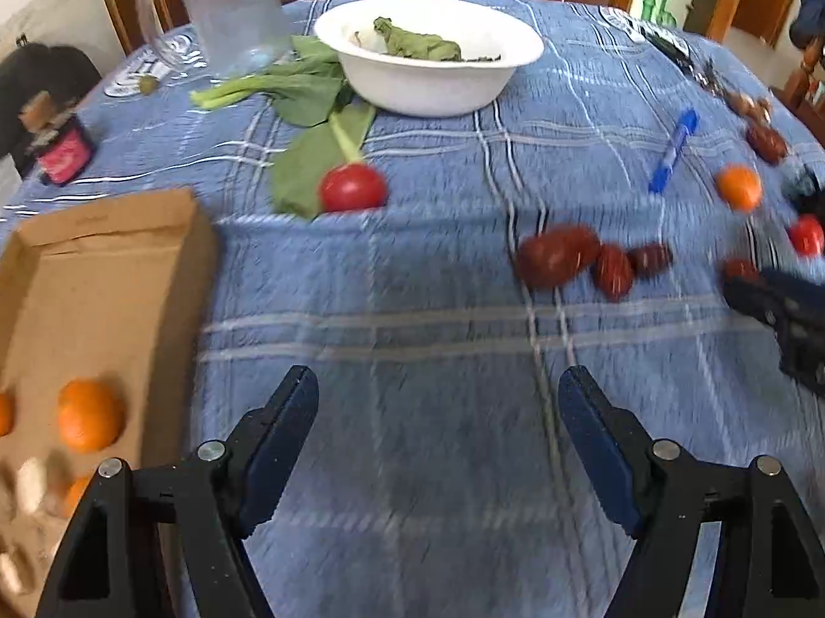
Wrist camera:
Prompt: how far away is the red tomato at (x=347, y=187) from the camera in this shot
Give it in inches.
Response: 7.1in

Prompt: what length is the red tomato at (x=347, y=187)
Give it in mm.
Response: 33mm

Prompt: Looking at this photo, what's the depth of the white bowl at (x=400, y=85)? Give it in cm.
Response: 20.8cm

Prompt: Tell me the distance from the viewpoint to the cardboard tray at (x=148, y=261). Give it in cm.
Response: 17.8cm

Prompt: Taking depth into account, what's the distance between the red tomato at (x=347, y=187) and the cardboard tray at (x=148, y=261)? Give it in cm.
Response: 12.9cm

